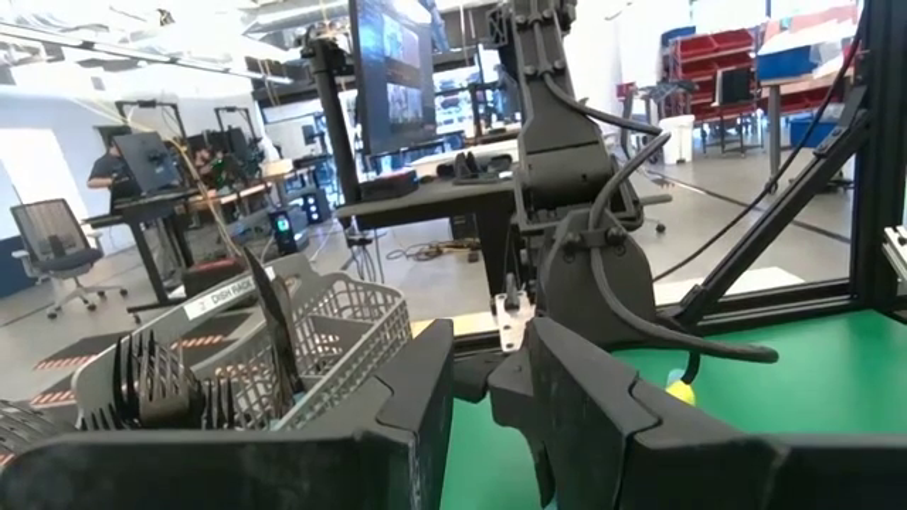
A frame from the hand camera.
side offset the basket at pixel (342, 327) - 5.0 inches left
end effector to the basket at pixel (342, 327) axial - 12.4 inches
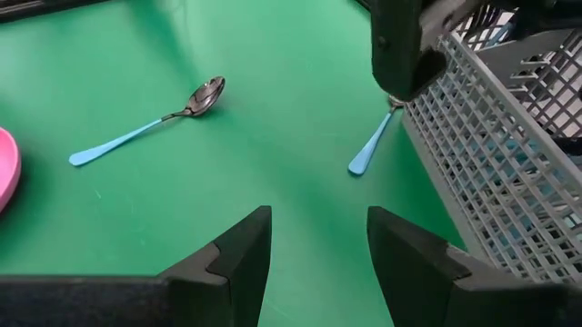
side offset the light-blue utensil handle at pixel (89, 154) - 9.7 inches left
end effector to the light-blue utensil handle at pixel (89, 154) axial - 8.9 inches
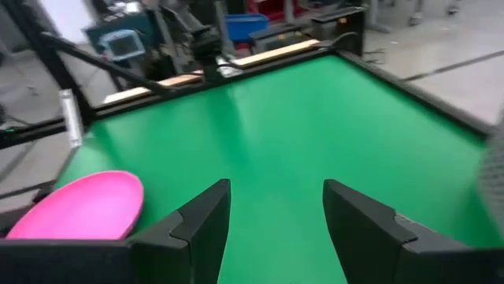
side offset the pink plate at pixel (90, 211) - 10.9 inches left
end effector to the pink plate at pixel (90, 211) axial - 9.9 inches
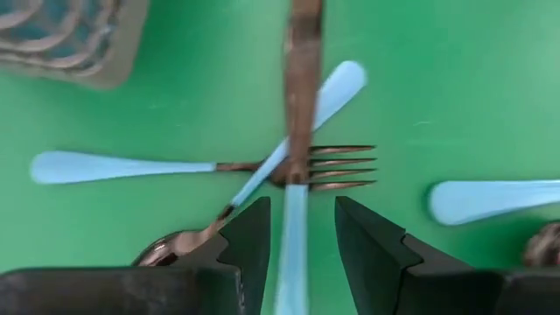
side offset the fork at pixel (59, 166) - 5.0 inches left
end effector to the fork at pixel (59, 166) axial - 1.5 inches
